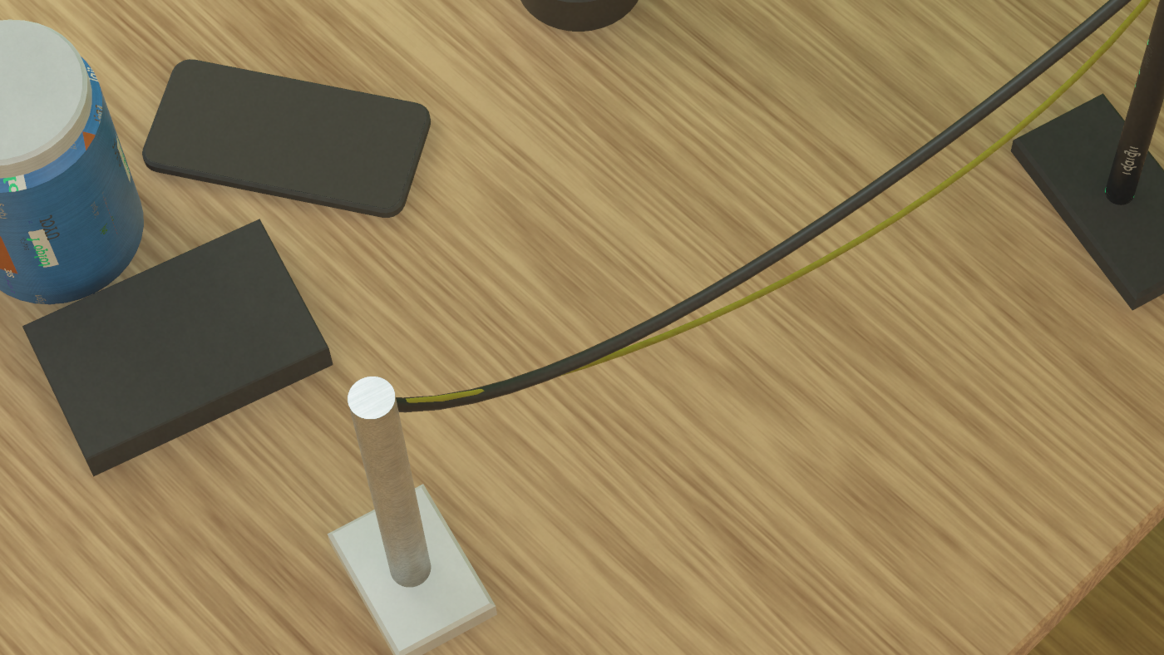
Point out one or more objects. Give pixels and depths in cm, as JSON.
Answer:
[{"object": "phone", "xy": [288, 138], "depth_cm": 136.7}]

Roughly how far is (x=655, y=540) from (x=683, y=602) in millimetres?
34

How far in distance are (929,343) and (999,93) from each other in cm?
18.6

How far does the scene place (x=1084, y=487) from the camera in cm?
127.1

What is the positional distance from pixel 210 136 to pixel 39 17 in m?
0.13

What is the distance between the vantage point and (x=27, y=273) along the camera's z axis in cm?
130.0

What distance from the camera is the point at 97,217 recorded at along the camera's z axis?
128.3 cm

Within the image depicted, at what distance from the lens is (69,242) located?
50.49 inches

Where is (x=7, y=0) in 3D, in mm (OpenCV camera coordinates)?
(-311, -177, 1424)

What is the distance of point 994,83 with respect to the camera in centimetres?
138.0

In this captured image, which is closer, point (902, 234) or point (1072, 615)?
point (902, 234)

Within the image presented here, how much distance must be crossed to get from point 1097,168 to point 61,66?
20.42 inches

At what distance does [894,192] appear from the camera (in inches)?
53.19

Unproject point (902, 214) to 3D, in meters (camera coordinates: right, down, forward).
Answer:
(0.148, -0.052, 1.210)

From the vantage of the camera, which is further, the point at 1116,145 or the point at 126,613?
the point at 1116,145

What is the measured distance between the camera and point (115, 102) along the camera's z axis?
1.39m

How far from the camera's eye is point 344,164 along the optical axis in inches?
53.51

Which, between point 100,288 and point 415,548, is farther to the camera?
point 100,288
